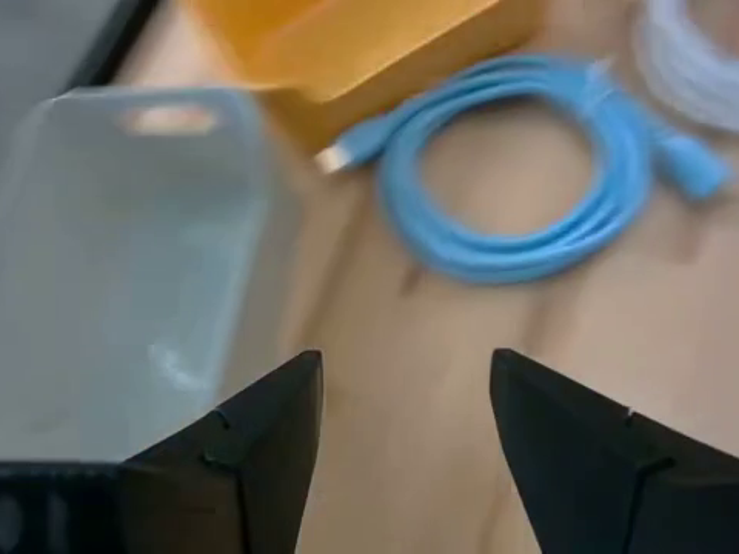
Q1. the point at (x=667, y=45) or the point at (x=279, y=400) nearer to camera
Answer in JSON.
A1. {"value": "point at (x=279, y=400)"}

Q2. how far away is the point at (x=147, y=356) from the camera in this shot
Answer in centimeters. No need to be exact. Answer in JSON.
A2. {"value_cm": 30}

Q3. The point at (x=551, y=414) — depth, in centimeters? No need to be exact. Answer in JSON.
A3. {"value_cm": 8}

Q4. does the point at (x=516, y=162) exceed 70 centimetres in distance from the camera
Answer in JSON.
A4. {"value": false}

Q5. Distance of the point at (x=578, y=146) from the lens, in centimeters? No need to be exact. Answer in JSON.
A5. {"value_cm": 28}

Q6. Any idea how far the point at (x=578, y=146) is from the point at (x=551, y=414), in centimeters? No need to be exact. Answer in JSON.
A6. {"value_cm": 24}

